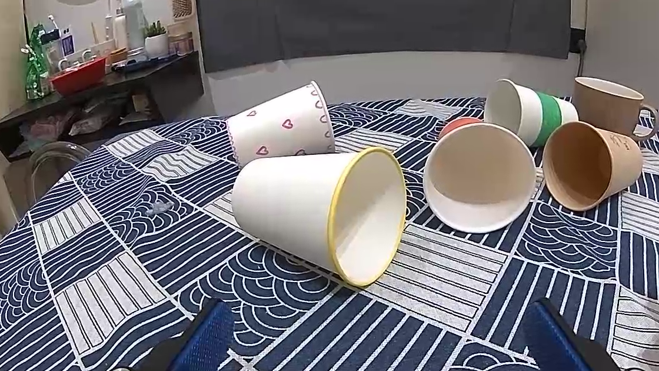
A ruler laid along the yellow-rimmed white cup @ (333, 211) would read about 4.1 inches.
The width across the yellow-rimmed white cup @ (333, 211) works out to 2.4 inches.
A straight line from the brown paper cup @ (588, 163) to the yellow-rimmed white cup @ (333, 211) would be 9.6 inches long.
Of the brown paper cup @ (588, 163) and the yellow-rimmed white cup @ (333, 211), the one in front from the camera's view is the yellow-rimmed white cup.
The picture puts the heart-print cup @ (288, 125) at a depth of 12.2 inches.
